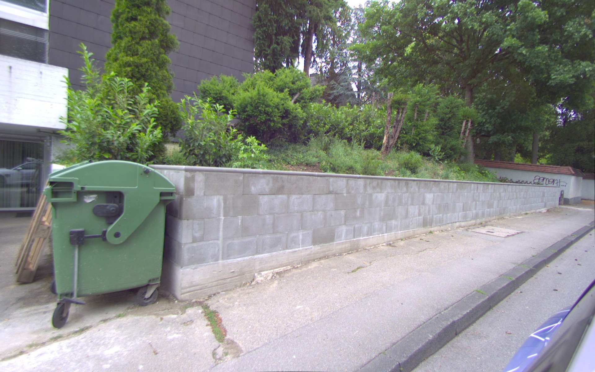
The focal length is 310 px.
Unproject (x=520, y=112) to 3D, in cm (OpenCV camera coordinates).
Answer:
(1218, -359, 1652)

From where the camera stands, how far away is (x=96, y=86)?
431 cm

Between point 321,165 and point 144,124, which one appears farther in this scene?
point 321,165

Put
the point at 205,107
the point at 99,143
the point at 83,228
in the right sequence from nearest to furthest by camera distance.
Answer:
the point at 83,228, the point at 99,143, the point at 205,107

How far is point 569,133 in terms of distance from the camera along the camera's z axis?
2050 centimetres

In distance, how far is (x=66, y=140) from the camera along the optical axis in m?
4.12

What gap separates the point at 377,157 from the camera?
9.55 metres

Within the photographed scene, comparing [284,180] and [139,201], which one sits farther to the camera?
[284,180]

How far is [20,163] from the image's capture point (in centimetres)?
872

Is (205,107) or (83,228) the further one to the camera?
(205,107)

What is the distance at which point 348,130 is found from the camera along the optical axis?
1122 centimetres

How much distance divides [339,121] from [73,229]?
867 centimetres

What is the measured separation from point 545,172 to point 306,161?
65.5 feet

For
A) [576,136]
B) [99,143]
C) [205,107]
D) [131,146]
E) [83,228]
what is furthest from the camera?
[576,136]

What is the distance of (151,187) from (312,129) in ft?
22.8

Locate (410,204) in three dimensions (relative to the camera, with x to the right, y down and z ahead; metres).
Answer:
(2.43, 0.44, 6.41)

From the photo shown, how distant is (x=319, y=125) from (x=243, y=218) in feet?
20.8

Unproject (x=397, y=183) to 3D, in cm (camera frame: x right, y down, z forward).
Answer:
(204, 2, 604)

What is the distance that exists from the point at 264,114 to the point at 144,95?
2.24m

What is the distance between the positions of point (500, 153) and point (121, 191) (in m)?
25.3

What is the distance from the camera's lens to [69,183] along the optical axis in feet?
8.63

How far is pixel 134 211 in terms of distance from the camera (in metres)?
2.88

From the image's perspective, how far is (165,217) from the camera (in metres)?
3.19
